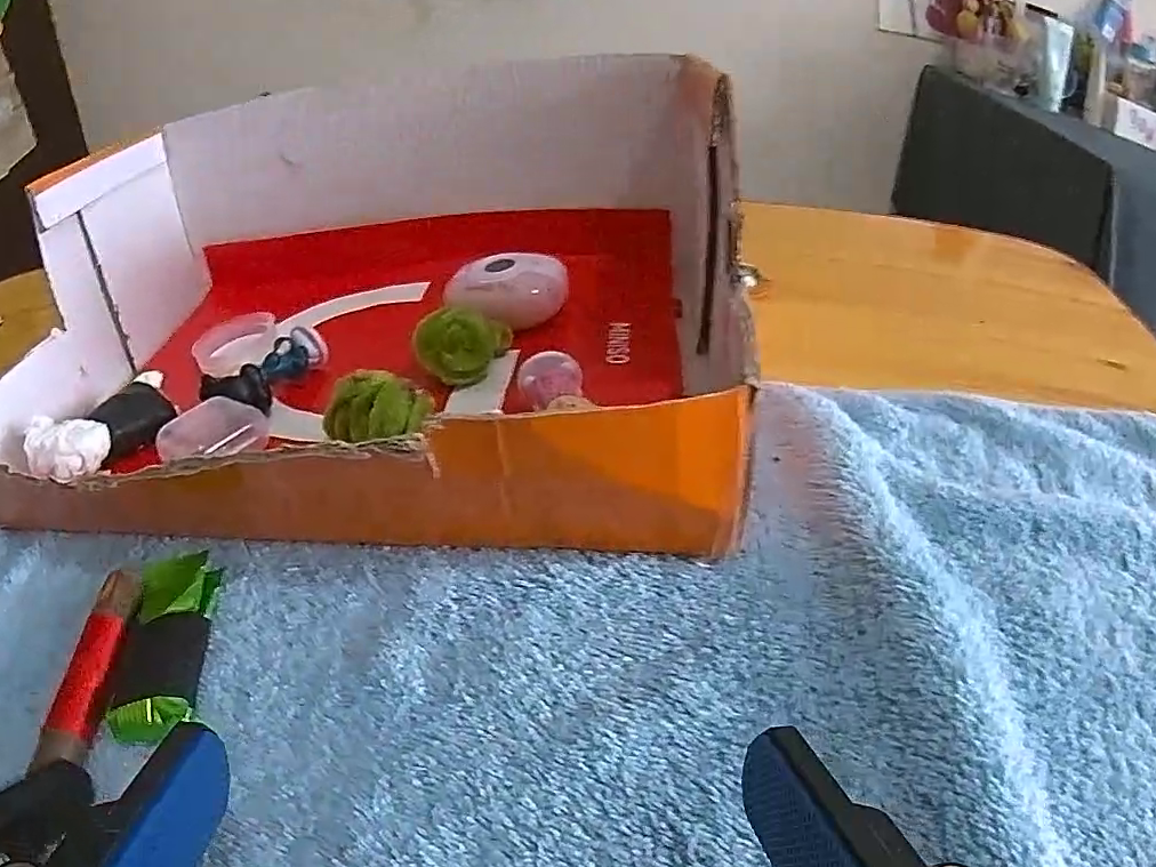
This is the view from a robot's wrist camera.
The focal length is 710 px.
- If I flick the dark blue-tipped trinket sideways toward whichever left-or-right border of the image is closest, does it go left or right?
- left
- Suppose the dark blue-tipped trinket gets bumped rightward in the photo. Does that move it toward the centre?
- yes
